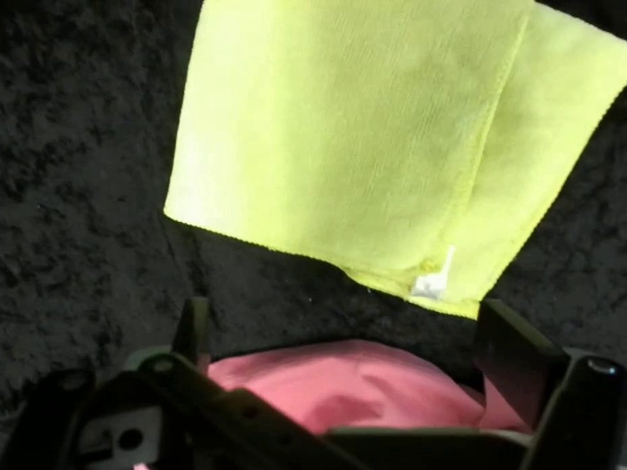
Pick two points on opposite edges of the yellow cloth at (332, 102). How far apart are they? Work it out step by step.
Physical size ≈ 20.6 cm
Opposite edges: (191, 53), (563, 183)
Size in the image = √((563 − 191)² + (183 − 53)²) = 394 px
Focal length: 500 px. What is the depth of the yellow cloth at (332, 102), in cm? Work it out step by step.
Distance from the camera = focal length × physical size / size in the image = 500 × 20.6 / 394 = 26.1 cm
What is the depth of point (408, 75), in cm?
24.8
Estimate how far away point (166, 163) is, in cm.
29.0
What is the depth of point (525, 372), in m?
0.133
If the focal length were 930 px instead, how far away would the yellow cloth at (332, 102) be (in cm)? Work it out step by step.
Distance from the camera = focal length × physical size / size in the image = 930 × 20.6 / 394 = 48.6 cm
